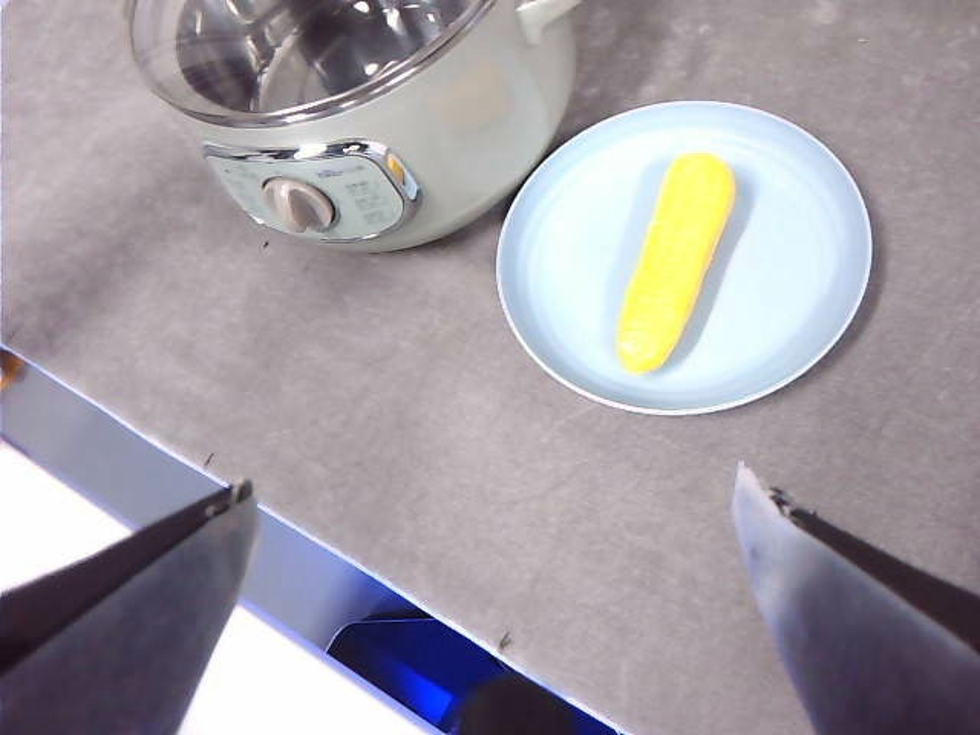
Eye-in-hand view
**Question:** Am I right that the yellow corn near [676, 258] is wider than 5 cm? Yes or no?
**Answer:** No

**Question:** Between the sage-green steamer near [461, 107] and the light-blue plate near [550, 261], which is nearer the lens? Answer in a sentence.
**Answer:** Of the two, the light-blue plate near [550, 261] and the sage-green steamer near [461, 107], the one nearest the camera is the sage-green steamer.

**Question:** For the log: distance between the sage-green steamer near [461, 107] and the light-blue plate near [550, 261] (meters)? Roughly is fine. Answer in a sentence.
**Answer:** As the crow flies, the sage-green steamer near [461, 107] to the light-blue plate near [550, 261] is 0.11 m.

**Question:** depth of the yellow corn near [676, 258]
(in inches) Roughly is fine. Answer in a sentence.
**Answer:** In camera coordinates, the yellow corn near [676, 258] has a depth of 14 in.

